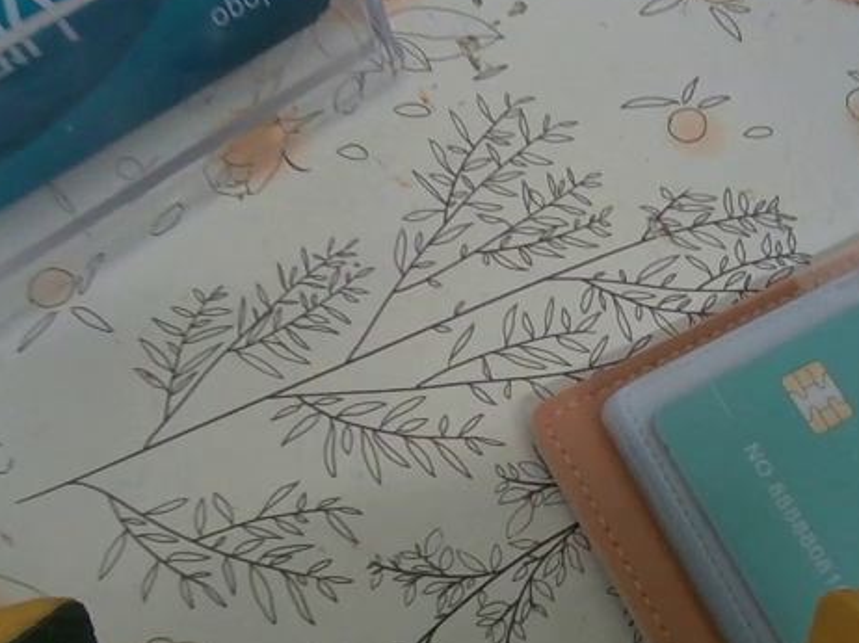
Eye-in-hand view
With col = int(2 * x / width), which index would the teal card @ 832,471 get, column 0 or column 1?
Column 1
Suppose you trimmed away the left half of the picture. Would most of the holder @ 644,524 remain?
Yes
